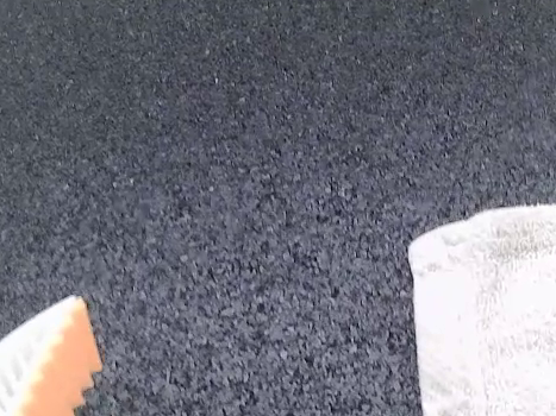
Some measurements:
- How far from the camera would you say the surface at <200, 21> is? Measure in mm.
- 276 millimetres.
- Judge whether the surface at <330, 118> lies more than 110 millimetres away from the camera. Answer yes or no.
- Yes.
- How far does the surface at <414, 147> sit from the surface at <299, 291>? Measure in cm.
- 7 centimetres.
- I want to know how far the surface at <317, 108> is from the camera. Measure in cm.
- 23 centimetres.
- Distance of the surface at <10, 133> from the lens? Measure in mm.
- 255 millimetres.
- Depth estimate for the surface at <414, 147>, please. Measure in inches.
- 9 inches.
